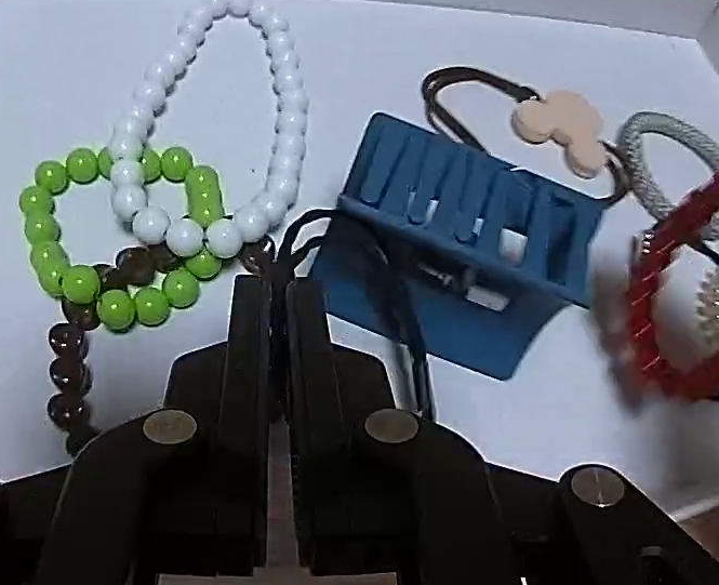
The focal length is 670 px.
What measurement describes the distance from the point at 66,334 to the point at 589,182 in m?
0.17

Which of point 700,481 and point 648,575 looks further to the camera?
point 700,481

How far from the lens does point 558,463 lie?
0.17 meters

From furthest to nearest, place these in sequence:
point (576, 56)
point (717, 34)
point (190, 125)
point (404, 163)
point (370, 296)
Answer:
point (717, 34) > point (576, 56) > point (190, 125) > point (370, 296) > point (404, 163)

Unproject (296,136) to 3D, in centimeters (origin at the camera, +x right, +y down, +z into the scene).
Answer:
(-1.9, -4.7, 19.8)

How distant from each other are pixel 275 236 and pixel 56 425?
3.05 inches

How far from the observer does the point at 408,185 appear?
0.14 m

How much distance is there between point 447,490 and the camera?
0.251ft

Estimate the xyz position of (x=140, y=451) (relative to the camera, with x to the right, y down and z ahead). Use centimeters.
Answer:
(-2.6, 2.0, 7.8)

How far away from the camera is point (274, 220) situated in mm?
176

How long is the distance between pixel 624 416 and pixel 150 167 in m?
0.16

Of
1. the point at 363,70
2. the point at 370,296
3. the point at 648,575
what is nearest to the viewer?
the point at 648,575

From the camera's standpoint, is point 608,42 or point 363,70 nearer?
point 363,70

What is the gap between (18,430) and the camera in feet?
0.48

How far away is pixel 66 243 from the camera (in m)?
0.17

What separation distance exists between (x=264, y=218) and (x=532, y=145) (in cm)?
10.8

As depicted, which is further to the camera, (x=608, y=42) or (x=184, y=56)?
(x=608, y=42)

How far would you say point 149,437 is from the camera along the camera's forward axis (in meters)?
0.08

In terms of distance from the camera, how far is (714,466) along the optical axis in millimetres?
184

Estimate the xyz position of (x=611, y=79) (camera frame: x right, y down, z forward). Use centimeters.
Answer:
(10.8, -8.4, 25.7)

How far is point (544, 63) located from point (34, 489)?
0.786ft

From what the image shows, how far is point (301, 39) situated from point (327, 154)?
5.3 cm

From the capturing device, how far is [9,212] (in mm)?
169
